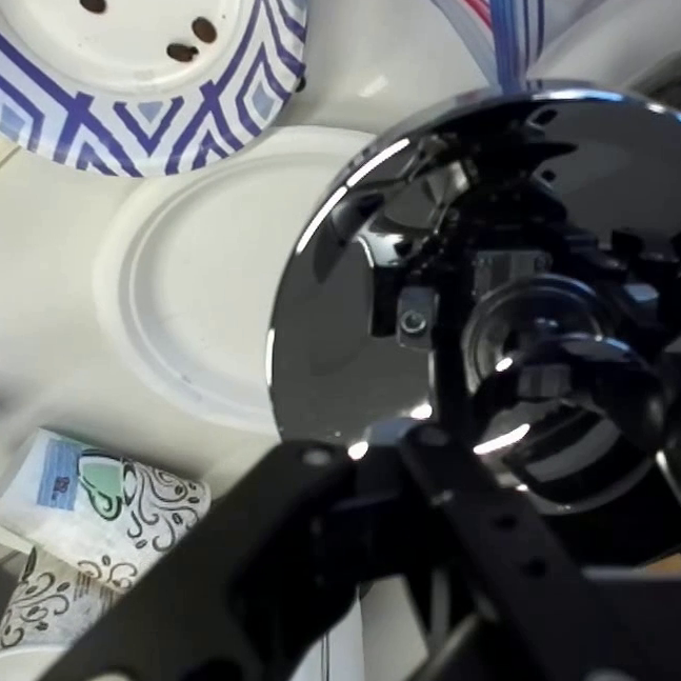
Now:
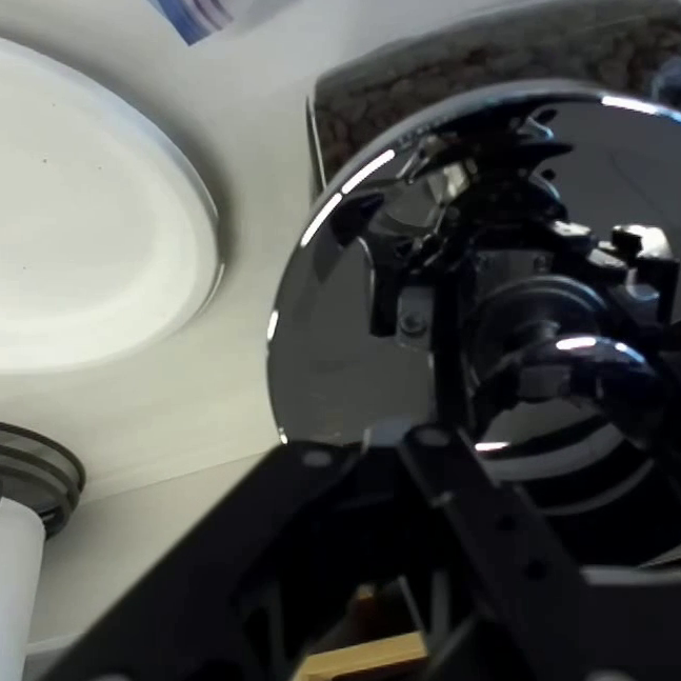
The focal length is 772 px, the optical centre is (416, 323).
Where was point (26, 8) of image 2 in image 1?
[364, 107]
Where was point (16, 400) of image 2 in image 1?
hidden
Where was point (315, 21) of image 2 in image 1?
[582, 65]
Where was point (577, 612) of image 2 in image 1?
on the gripper
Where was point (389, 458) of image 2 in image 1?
on the gripper
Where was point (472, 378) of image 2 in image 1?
moved
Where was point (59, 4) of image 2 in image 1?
[388, 98]
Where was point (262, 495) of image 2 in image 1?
on the gripper
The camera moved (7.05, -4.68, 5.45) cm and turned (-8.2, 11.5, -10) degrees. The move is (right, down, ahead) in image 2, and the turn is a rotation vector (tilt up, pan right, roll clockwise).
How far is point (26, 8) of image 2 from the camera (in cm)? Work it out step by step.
Match in image 1: (364, 107)
Lens distortion: small
Without the rotation = (364, 107) rotated by (8.2, -11.5, 10) degrees = (250, -47)
Parallax in x = 250 - 26 = 224 px
Pixels from centre = 250 - 416 = -166 px
Depth = (focal length · move right - pixels from centre · move ahead) / parallax = (772 · 7.05 - (-166) · 5.45) / 224 = (5442.6 - (-904.7)) / 224 = 6347.3 / 224 = 28.3 cm
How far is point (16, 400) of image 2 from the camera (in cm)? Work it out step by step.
Match in image 1: hidden, so can't triangulate
Depth ≈ 48.9 cm
